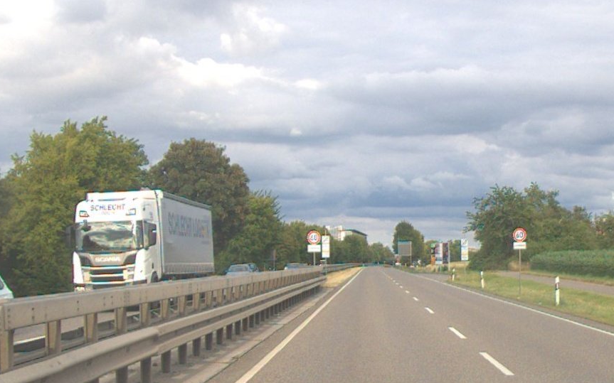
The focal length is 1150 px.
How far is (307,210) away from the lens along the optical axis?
177 feet

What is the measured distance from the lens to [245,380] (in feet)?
46.9

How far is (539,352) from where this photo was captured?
1904cm

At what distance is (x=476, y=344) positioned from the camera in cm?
2067

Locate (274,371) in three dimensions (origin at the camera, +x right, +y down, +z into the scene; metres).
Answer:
(-0.42, 2.32, 15.47)

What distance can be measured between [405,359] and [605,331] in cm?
918

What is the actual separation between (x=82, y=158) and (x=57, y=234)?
5.44m

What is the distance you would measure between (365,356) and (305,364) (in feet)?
5.85

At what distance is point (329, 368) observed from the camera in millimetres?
16086

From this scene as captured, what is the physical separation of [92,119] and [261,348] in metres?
58.5

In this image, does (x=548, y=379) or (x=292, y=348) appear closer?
(x=548, y=379)

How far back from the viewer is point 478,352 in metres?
18.9

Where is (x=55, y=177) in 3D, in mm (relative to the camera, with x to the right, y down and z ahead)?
(-14392, -726, 67776)

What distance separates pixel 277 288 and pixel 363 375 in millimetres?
15040

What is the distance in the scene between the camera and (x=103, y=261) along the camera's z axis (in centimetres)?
3841

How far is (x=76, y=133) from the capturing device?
72.9 meters

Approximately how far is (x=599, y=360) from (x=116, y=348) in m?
9.28

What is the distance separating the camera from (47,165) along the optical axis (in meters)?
68.5

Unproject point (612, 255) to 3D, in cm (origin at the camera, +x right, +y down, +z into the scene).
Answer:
(1971, 389, 7257)
